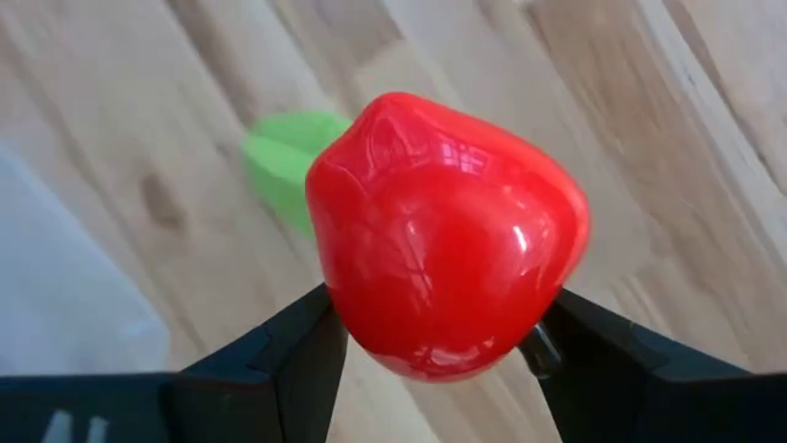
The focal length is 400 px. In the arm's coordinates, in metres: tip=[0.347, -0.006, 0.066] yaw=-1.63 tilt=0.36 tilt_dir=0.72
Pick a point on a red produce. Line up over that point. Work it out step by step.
Red produce: pixel (443, 240)
Where the gripper would land: (439, 292)
Offset right in the picture ~ 0.007 m
Offset up in the picture ~ 0.019 m
Picture right, in the arm's axes = (cos(yaw), sin(yaw)) = (cos(-1.63), sin(-1.63)) = (-0.059, -0.998)
Picture up, in the arm's axes = (-sin(yaw), cos(yaw)) = (0.998, -0.059)
Move = offset right * picture right + offset up * picture up = 0.007 * (-0.059, -0.998) + 0.019 * (0.998, -0.059) = (0.019, -0.008) m
Target = tip + move = (0.347, -0.006) + (0.019, -0.008) = (0.366, -0.014) m
Length of the move = sqrt(0.019**2 + (-0.008)**2) = 0.021 m
Already lined up (within 0.02 m)? 0.021 >= 0.02, so no
